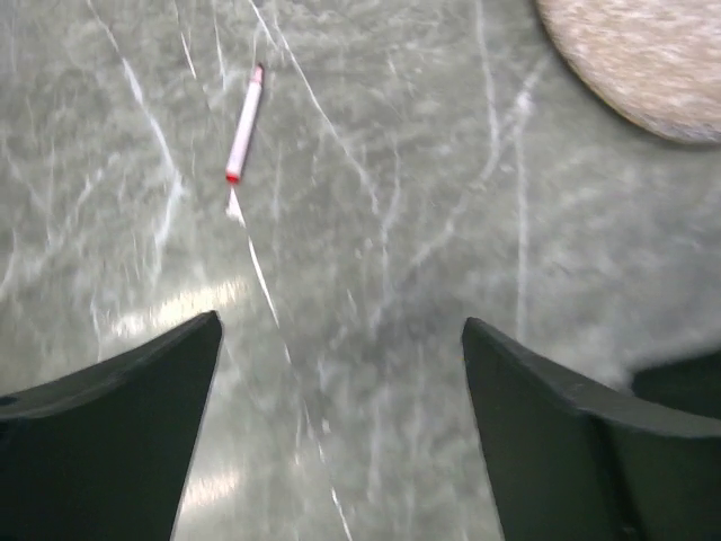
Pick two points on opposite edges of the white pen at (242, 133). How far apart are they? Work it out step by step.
True size: about 8.7 cm
Opposite edges: (230, 182), (259, 64)
Size in pixels = sqrt((259 - 230)^2 + (182 - 64)^2) = 122 px
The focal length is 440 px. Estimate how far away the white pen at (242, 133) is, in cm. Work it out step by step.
Distance = focal length * true size / size in pixels = 440 * 8.7 / 122 = 31.4 cm
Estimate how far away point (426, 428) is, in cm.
31.2
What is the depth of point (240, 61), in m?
0.308
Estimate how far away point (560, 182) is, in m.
0.340
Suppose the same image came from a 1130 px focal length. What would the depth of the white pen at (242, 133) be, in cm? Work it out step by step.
Distance = focal length * true size / size in pixels = 1130 * 8.7 / 122 = 80.6 cm
